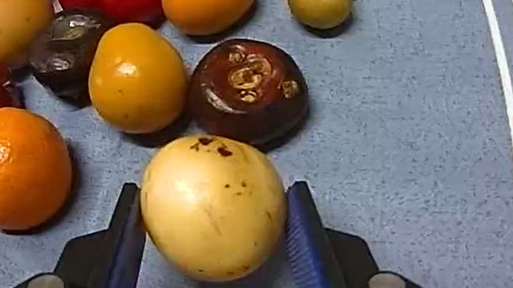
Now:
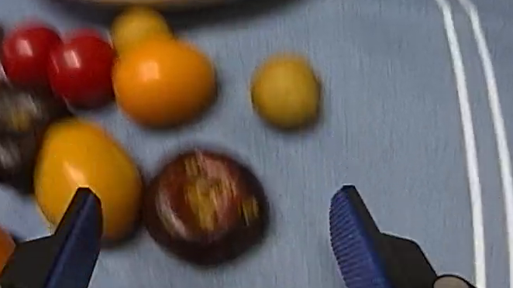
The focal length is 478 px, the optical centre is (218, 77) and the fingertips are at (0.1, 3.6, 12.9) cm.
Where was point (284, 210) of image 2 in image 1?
[322, 94]
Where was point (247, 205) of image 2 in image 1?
[287, 84]
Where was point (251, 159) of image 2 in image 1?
[290, 51]
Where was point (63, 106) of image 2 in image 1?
[114, 21]
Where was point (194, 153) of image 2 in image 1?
[235, 42]
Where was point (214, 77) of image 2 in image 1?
out of view
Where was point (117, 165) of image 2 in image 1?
[164, 55]
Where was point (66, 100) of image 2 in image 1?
[117, 17]
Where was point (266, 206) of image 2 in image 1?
[305, 88]
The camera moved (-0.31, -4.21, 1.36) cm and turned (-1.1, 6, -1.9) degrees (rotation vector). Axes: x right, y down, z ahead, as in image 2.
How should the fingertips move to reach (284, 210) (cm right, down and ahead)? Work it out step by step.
Same point in image 1: (322, 94)
Lens distortion: small
With the camera's turn undone = (322, 94) rotated by (1.1, -6, 1.9) degrees = (270, 87)
Disparity in y = 87 - 210 = -123 px
Pixels from centre = 87 - 77 = 10 px
Depth = (focal length × move down - pixels from centre × move ahead) / disparity = (478 × (-4.21) - 10 × 1.36) / (-123) = (-2012.38 - 13.6) / (-123) = -2025.98 / (-123) = 16.5 cm
Right of the camera = (x - centre x) × depth / focal length = (284 - 218) × 16.5 / 478 = 2.3 cm
Down from the camera = (y - centre y) × depth / focal length = (210 - 77) × 16.5 / 478 = 4.6 cm
From the fingertips = (right, down, depth) - fingertips = (2.3, 4.6, 16.5) - (0.1, 3.6, 12.9) = (2.2, 1.0, 3.6) cm
Would closing now pinch that exact spot? no
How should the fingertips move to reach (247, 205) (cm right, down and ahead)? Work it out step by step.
Same point in image 1: (287, 84)
Lens distortion: small
With the camera's turn undone = (287, 84) rotated by (1.1, -6, 1.9) degrees = (236, 76)
Disparity in y = 76 - 205 = -129 px
Pixels from centre = 76 - 77 = -1 px
Depth = (focal length × move down - pixels from centre × move ahead) / disparity = (478 × (-4.21) - (-1) × 1.36) / (-129) = (-2012.38 - (-1.36)) / (-129) = -2011.02 / (-129) = 15.6 cm
Right of the camera = (x - centre x) × depth / focal length = (247 - 218) × 15.6 / 478 = 0.9 cm
Down from the camera = (y - centre y) × depth / focal length = (205 - 77) × 15.6 / 478 = 4.2 cm
From the fingertips = (right, down, depth) - fingertips = (0.9, 4.2, 15.6) - (0.1, 3.6, 12.9) = (0.8, 0.6, 2.7) cm
Would closing now pinch that exact spot? no
